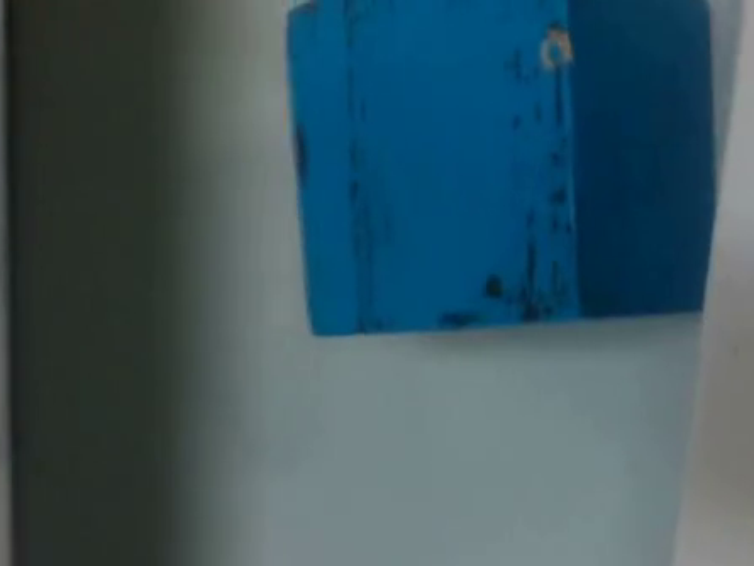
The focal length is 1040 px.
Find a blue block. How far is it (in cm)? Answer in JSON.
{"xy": [502, 161], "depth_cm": 14.7}
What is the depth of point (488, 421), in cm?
21.5
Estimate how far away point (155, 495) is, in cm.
27.8
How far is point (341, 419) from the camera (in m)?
0.24
